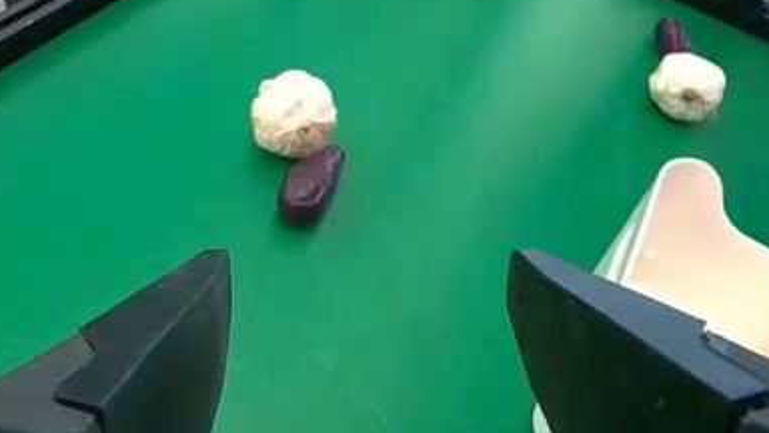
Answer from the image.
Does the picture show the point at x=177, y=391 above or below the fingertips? In the picture, the point at x=177, y=391 is below the fingertips.
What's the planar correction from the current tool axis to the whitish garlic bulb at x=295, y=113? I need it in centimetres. To center the whitish garlic bulb at x=295, y=113 on the tool axis, the gripper moves 1.9 centimetres to the left and 2.8 centimetres down.
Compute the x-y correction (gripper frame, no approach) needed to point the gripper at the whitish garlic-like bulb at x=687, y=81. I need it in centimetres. Move the gripper 23.7 centimetres to the right and 3.1 centimetres down.
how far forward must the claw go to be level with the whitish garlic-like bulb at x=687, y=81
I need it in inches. Something like 12.9 inches.
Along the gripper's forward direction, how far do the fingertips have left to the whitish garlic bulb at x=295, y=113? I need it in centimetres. About 22.8 centimetres, forward only.
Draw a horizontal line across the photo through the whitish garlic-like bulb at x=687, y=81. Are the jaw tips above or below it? The jaw tips appear below the whitish garlic-like bulb at x=687, y=81 in the photo.
